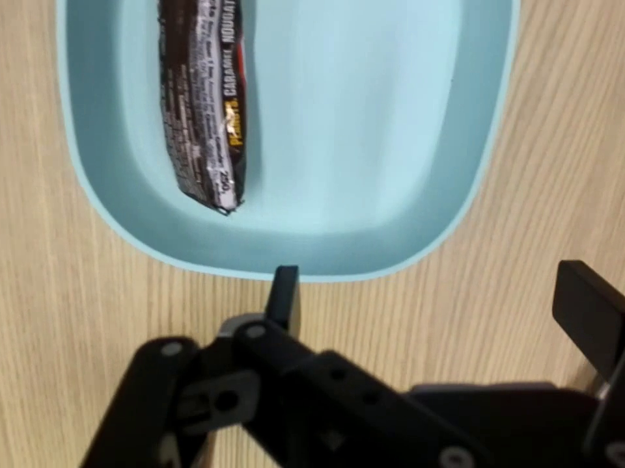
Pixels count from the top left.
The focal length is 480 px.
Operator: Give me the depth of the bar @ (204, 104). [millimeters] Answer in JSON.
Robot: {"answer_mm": 200}
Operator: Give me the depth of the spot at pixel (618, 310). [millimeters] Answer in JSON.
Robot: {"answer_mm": 118}
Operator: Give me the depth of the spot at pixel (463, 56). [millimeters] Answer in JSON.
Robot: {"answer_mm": 223}
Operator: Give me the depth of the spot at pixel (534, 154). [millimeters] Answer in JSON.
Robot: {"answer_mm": 250}
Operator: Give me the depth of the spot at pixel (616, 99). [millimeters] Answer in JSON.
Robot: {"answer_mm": 243}
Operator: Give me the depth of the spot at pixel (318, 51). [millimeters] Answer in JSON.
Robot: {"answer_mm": 224}
